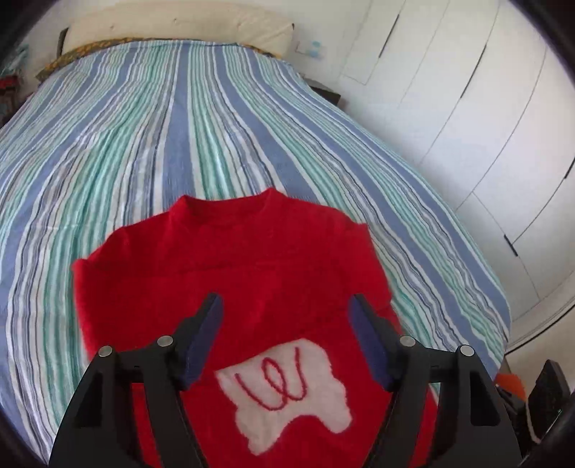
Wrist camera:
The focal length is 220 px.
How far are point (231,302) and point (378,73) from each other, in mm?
Roughly 1975 mm.

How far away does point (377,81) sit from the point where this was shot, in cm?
I'd say 138.0 cm.

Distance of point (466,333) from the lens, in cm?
Close to 31.2 cm.

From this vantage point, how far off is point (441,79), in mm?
Approximately 915 mm.

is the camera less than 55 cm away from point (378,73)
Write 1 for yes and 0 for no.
0

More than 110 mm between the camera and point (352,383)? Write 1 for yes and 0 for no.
1

